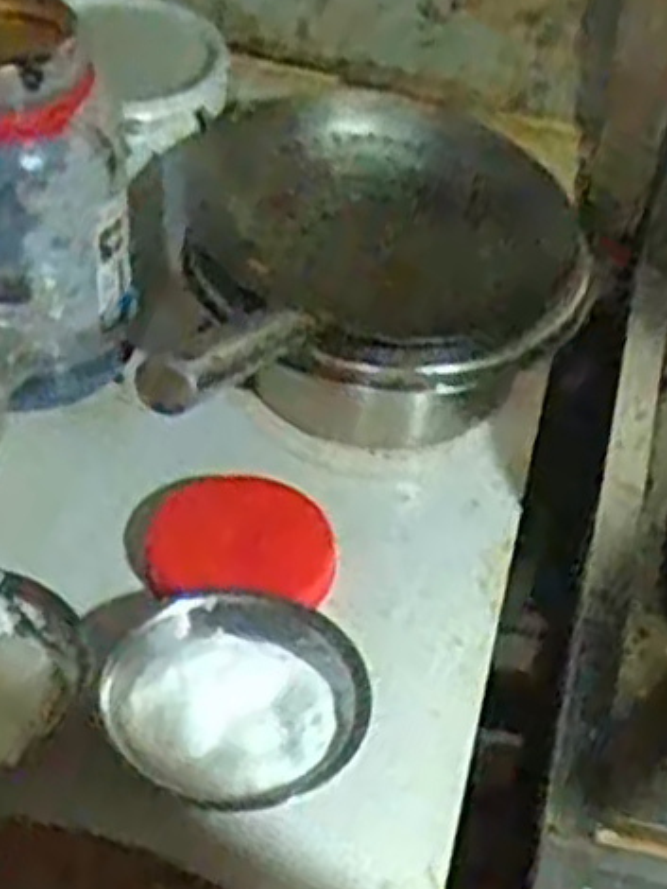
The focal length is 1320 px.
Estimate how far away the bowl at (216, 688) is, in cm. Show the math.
Edges: (94, 701), (373, 701)
Real span ≈ 17.3 cm
Apparent span = 373 - 94 = 279 px
Depth = focal length · real span / apparent span = 1320 · 17.3 / 279 = 81.8 cm
